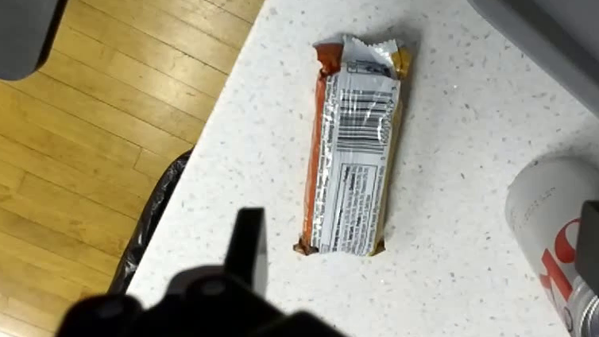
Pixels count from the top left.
How far are the orange packet at pixel (353, 153) and pixel (123, 222) from each other?
Answer:
Estimated: 45.9 inches.
How far are pixel (283, 47) and pixel (223, 42) from each other?
Answer:
Estimated: 35.9 inches.
How far are pixel (402, 217) and pixel (99, 269) from each other?
Answer:
Estimated: 48.5 inches.
How far are pixel (36, 277) and pixel (438, 83) from each other?
Answer:
Estimated: 54.2 inches.
From the camera, how far is the orange packet at pixel (353, 153)?
Answer:
The orange packet at pixel (353, 153) sits about 11.1 inches away.
How far into the scene is pixel (402, 217), counting from the camera?
Answer:
Roughly 12.9 inches.
Along the viewing direction, how far away is pixel (99, 269)?
Answer:
Maybe 55.7 inches.
What's the depth of pixel (223, 42) in this frame?
Answer:
The camera is 46.0 inches from pixel (223, 42).
